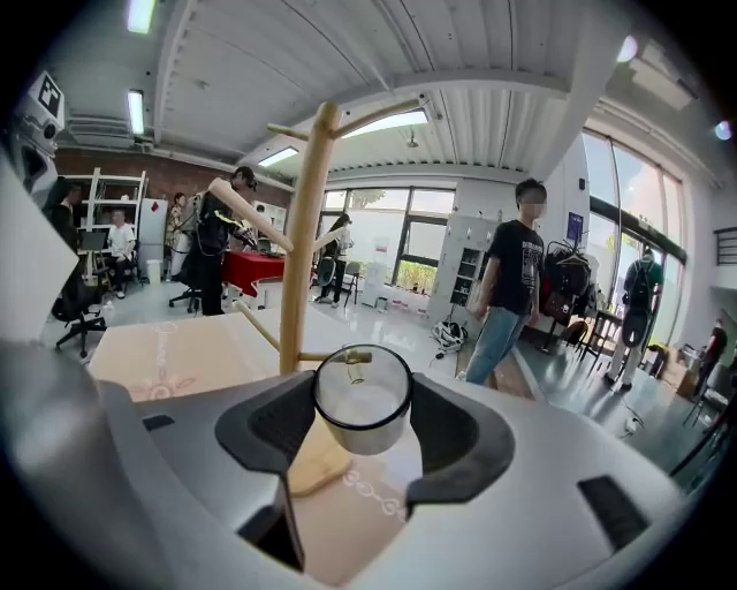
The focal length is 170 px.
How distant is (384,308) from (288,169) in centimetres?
435.5

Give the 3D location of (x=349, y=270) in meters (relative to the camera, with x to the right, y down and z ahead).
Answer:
(-0.336, -0.425, 3.321)

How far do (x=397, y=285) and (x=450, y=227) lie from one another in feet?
5.417

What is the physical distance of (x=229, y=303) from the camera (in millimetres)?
2126

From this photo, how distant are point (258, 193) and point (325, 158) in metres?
5.408

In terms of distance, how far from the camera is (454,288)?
2.500 metres

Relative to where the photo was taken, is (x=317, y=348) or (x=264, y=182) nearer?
(x=317, y=348)

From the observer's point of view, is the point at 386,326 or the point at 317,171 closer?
the point at 317,171

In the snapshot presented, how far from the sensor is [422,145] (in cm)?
225.5

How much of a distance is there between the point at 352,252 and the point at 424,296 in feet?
6.774

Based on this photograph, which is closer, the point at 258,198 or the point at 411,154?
the point at 411,154

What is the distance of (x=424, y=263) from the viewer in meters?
3.371

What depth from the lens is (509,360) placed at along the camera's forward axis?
5.200ft

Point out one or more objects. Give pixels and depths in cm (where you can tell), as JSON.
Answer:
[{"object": "clear glass cup", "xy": [361, 391]}, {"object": "wooden mug tree", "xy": [302, 242], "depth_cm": 11.8}]

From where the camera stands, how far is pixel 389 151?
2631 mm

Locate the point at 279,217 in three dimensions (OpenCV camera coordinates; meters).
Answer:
(-2.579, -2.211, 4.588)

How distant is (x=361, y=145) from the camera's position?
2578 mm

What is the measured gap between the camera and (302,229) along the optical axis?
115mm
